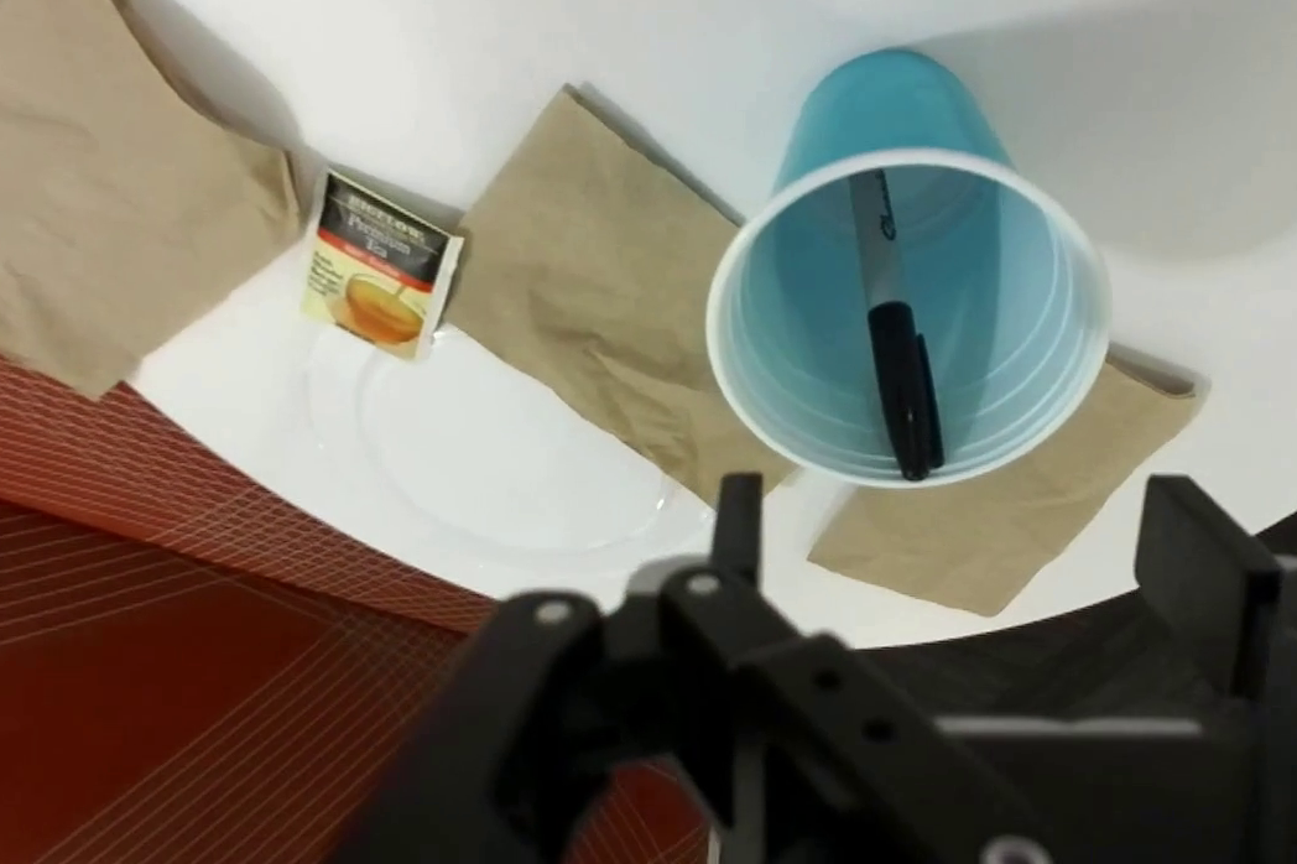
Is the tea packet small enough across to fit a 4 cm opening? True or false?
false
